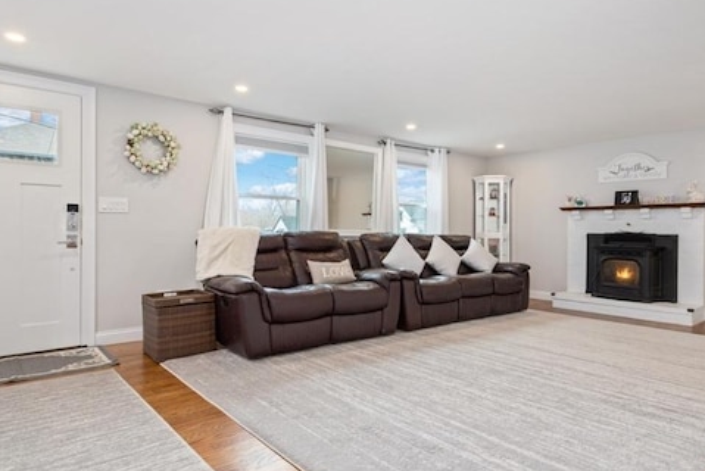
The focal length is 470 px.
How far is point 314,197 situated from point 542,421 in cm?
382

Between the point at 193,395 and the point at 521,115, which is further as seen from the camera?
the point at 521,115

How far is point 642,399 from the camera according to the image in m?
2.63

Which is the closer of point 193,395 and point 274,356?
point 193,395

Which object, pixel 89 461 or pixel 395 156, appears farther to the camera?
pixel 395 156

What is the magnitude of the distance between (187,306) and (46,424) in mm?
1449

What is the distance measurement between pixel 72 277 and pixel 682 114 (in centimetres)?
623

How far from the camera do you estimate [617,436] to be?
216 cm

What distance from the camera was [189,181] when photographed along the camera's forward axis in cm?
484

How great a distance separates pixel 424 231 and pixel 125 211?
4154mm

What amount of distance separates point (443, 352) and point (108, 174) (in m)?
3.38

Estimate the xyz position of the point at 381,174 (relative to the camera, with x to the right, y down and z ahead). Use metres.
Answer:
(0.42, -0.83, 6.40)

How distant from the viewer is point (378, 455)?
81.0 inches

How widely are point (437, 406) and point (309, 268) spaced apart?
7.83 ft

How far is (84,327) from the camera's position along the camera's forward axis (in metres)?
4.29

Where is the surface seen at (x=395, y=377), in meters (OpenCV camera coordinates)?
(0.30, 0.98, 3.16)

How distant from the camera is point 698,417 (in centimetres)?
237

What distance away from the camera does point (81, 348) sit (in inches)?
165

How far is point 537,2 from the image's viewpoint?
2609 millimetres

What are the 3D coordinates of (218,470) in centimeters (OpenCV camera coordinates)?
(-56, 100, 198)

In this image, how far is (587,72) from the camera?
145 inches

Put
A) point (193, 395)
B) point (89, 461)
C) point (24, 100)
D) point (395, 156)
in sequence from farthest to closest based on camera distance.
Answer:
1. point (395, 156)
2. point (24, 100)
3. point (193, 395)
4. point (89, 461)

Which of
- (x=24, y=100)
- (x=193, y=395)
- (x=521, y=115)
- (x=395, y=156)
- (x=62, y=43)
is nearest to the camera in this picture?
(x=193, y=395)
